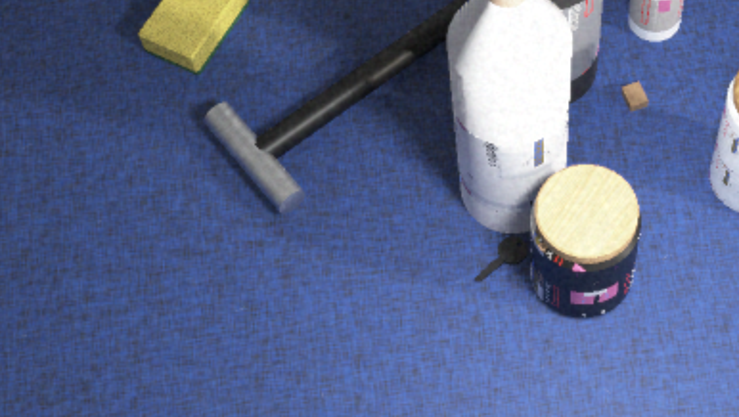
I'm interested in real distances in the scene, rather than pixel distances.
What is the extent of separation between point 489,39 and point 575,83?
265 millimetres

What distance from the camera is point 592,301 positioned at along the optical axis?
1140 millimetres

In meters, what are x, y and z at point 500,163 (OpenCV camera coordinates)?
(0.099, -0.034, 1.105)

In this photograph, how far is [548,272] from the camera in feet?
3.671

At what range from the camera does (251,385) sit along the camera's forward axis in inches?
46.56

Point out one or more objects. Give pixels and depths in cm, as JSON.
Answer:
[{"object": "key", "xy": [506, 255], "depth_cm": 120.5}, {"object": "jar", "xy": [584, 240], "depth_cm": 107.6}]

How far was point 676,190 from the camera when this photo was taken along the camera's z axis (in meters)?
1.218

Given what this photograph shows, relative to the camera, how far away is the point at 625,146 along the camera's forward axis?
124.1 centimetres

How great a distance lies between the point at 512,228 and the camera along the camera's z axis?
3.964 ft

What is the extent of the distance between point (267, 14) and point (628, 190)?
16.10 inches

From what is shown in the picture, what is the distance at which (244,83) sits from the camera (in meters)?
1.304

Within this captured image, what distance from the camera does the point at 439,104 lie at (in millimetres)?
1276

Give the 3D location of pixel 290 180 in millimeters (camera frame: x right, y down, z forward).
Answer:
(-65, -23, 1231)
